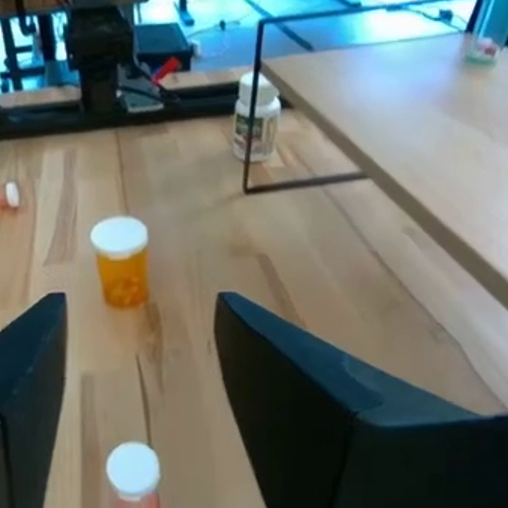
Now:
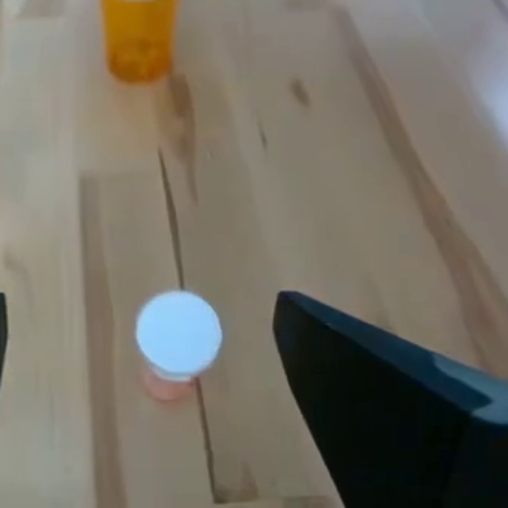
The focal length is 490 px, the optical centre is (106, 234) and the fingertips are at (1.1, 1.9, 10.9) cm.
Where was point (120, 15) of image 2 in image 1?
[108, 268]
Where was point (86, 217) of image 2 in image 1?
[84, 403]
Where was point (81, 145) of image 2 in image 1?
[83, 352]
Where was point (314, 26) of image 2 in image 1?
[246, 267]
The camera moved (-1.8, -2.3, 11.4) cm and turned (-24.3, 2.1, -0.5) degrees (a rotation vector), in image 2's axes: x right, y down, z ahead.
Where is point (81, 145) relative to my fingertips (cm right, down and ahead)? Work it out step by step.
In image 1: (83, 352)
Lens distortion: small
With the camera's turn undone = (83, 352) rotated by (24.3, -2.1, 0.5) degrees = (65, 141)
Disparity in x = 65 - 81 = -16 px
Pixels from centre = 65 - 106 = -41 px
Depth = (focal length * move right - pixels from centre * move ahead) / disparity = (490 * (-1.8) - (-41) * 11.4) / (-16) = (-882 - (-467.4)) / (-16) = -414.6 / (-16) = 25.9 cm
Right of the camera = (x - centre x) * depth / focal length = (81 - 106) * 25.9 / 490 = -1.3 cm
Down from the camera = (y - centre y) * depth / focal length = (145 - 234) * 25.9 / 490 = -4.7 cm
From the fingertips = (right, down, depth) - fingertips = (-1.3, -4.7, 25.9) - (1.1, 1.9, 10.9) = (-2.4, -6.6, 15.0) cm
Is that point where the fingertips would close? no
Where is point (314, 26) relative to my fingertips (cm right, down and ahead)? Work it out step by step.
In image 1: (246, 267)
Lens distortion: small
With the camera's turn undone = (246, 267) rotated by (24.3, -2.1, 0.5) degrees = (235, 53)
Disparity in x = 235 - 314 = -79 px
Pixels from centre = 235 - 106 = 129 px
Depth = (focal length * move right - pixels from centre * move ahead) / disparity = (490 * (-1.8) - 129 * 11.4) / (-79) = (-882 - 1470.6) / (-79) = -2352.6 / (-79) = 29.8 cm
Right of the camera ≈ 12.8 cm
Down from the camera ≈ -12.7 cm
From the fingertips = (right, down, depth) - fingertips = (12.8, -12.7, 29.8) - (1.1, 1.9, 10.9) = (11.7, -14.6, 18.9) cm
Is that point where the fingertips would close? no
